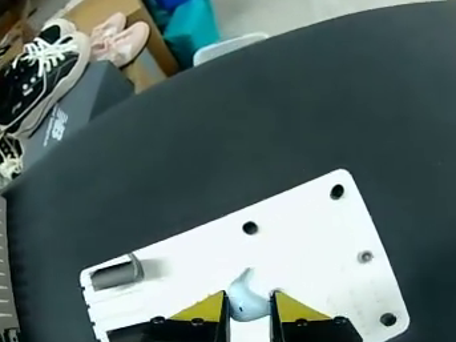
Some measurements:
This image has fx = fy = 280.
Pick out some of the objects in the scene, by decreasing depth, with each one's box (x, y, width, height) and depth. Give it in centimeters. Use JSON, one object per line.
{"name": "pink shoe", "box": [90, 12, 36, 39], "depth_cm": 68.3}
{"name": "pink shoe", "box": [93, 21, 57, 47], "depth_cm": 63.2}
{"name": "gray cylindrical part", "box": [90, 254, 54, 36], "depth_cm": 22.9}

